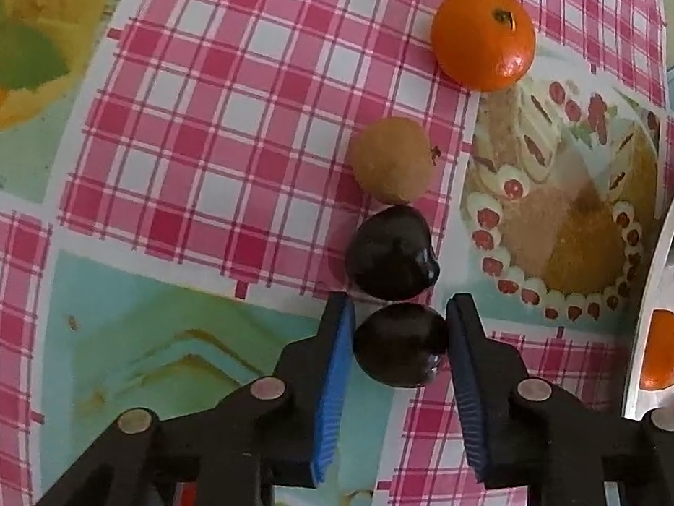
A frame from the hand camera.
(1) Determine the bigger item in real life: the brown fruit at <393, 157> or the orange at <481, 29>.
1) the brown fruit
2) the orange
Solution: 2
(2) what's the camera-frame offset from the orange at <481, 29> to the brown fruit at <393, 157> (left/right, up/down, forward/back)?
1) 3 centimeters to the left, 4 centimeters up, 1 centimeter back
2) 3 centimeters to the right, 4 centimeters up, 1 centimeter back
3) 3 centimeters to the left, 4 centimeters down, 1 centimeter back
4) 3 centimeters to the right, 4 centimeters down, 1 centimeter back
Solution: 3
